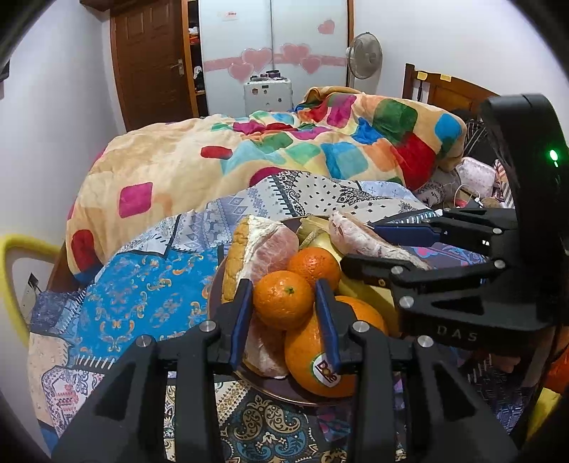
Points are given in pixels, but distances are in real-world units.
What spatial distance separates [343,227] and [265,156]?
35.5cm

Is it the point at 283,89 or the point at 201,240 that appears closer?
the point at 201,240

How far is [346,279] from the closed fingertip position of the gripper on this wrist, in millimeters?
50

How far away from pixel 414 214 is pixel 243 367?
27.8 cm

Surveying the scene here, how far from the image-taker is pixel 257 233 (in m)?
0.15

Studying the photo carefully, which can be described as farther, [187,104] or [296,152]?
[187,104]

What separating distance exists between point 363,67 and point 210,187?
1640 mm

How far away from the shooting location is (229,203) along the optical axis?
376mm

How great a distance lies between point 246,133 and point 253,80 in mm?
1025

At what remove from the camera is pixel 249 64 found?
4.847ft

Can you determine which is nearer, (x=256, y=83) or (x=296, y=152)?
(x=296, y=152)

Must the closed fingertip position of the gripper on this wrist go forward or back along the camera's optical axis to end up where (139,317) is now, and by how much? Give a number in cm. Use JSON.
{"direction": "forward", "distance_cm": 4.5}

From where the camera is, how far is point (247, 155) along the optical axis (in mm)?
442

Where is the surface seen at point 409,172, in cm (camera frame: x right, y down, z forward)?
(33.8, -15.5, 51.1)

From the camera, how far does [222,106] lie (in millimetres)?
1652

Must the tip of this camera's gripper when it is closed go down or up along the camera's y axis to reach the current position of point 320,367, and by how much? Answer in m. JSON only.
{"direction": "down", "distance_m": 0.036}

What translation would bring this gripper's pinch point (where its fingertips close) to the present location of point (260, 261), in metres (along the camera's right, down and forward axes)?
(-0.016, -0.014, 0.008)

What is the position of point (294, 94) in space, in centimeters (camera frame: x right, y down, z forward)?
(8.8, -125.7, 175.9)

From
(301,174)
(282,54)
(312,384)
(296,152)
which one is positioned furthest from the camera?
(282,54)

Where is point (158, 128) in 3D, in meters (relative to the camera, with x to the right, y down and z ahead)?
(-0.498, -0.397, 0.685)

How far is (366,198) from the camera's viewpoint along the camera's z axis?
1.123 feet

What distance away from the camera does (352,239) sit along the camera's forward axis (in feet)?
0.49

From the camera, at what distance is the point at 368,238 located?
0.15m

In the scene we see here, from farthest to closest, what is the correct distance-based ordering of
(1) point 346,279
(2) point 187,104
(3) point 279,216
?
(2) point 187,104 → (3) point 279,216 → (1) point 346,279

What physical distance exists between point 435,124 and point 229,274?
0.65m

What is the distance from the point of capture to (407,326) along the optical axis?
8.1 cm

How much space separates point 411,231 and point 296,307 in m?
0.11
